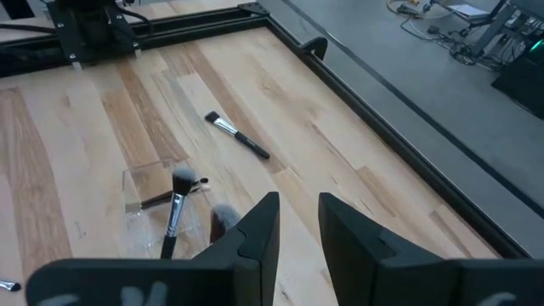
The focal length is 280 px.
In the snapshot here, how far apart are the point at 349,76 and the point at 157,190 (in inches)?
81.36

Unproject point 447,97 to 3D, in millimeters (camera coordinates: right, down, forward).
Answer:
(1375, -453, 2159)

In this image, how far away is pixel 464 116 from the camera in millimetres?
2058

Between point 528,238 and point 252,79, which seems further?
point 528,238

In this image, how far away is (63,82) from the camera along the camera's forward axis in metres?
0.456

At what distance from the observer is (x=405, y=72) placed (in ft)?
7.476

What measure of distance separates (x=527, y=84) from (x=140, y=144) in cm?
283.4

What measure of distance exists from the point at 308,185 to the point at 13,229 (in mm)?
364

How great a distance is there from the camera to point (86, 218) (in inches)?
13.08

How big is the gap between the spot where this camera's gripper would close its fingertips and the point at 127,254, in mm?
289

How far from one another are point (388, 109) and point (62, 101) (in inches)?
78.27

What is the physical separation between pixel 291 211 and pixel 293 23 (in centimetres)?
242.4

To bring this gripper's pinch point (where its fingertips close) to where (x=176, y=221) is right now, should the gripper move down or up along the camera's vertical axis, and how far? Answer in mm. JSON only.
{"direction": "down", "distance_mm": 47}

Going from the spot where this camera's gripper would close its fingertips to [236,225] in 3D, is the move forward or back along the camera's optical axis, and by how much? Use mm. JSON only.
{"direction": "back", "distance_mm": 32}

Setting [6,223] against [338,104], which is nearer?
[6,223]

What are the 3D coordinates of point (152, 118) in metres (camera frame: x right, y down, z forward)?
(-0.193, -0.058, 0.439)

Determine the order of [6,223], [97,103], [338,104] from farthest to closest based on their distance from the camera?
[338,104] > [97,103] > [6,223]

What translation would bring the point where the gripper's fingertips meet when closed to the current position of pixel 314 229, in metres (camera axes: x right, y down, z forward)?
(0.044, 0.081, 0.259)

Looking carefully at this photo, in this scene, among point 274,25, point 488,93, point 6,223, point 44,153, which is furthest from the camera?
point 488,93

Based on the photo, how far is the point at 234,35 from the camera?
620 mm

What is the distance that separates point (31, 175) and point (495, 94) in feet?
9.610

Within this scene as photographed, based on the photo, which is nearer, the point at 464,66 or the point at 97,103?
the point at 97,103

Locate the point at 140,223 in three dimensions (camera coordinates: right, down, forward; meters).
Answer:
(-0.163, 0.085, 0.338)

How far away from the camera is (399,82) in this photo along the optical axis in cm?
218.8

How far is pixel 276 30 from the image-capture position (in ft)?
2.091

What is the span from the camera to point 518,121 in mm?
2099

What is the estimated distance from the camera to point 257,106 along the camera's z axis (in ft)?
1.614
